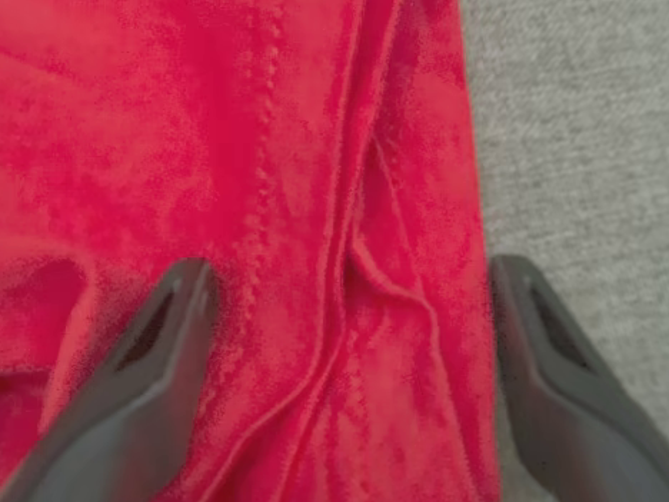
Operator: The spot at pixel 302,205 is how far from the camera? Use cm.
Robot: About 9.5 cm
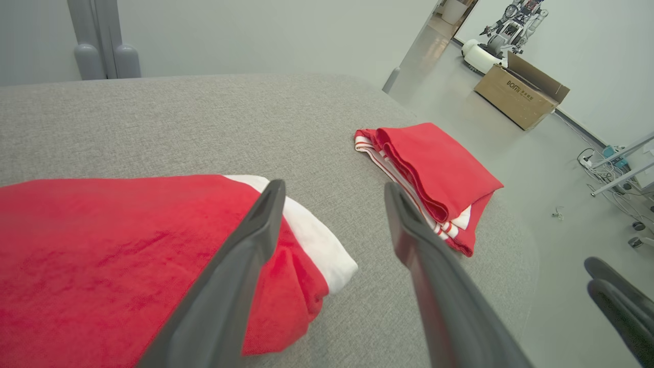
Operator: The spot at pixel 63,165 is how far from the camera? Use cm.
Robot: About 17.1 cm
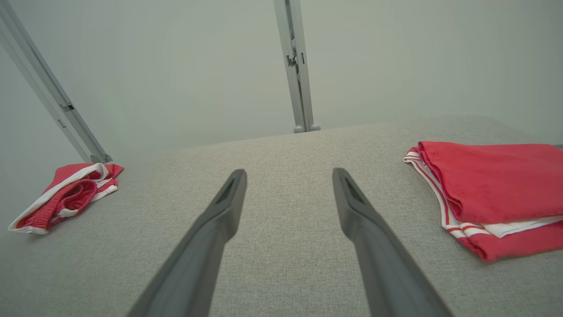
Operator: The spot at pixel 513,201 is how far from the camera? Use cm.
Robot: About 22.3 cm
